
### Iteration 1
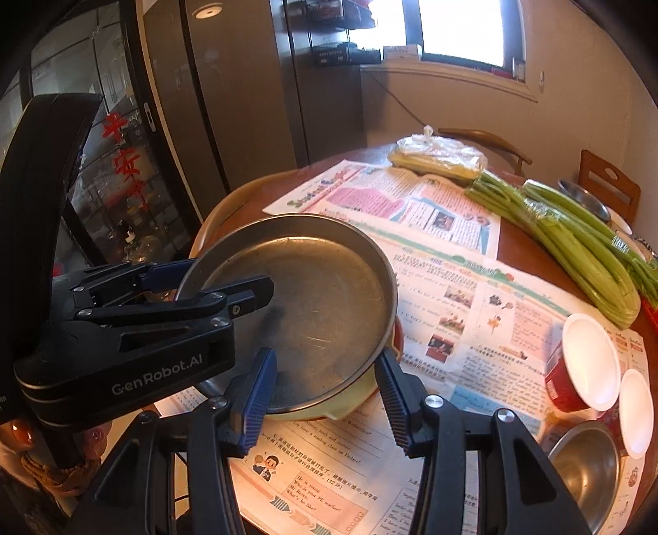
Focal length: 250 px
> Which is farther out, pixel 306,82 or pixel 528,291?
Pixel 306,82, by depth.
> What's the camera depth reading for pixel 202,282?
Roughly 6.5 inches from the viewpoint.
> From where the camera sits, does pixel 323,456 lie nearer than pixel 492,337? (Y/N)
Y.

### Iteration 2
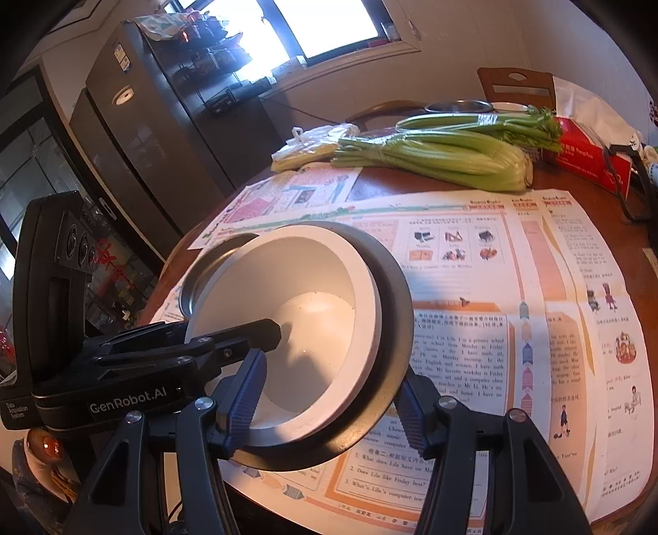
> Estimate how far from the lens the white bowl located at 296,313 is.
6.1 inches.
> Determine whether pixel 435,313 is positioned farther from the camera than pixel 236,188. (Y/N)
N.
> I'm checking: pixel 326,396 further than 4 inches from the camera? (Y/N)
N.
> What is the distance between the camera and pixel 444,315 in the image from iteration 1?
It's roughly 9.8 inches from the lens.
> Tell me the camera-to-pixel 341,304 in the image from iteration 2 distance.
About 5.6 inches from the camera.
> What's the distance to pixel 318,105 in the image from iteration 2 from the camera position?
Approximately 44.7 inches.
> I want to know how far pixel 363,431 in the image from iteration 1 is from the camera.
The camera is 7.2 inches from pixel 363,431 in the image from iteration 1.
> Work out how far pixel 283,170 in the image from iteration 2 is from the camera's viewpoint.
Approximately 23.2 inches.
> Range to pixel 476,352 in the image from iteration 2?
I'd estimate 6.3 inches.
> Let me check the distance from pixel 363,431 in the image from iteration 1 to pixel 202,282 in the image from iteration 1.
My estimate is 6.7 inches.
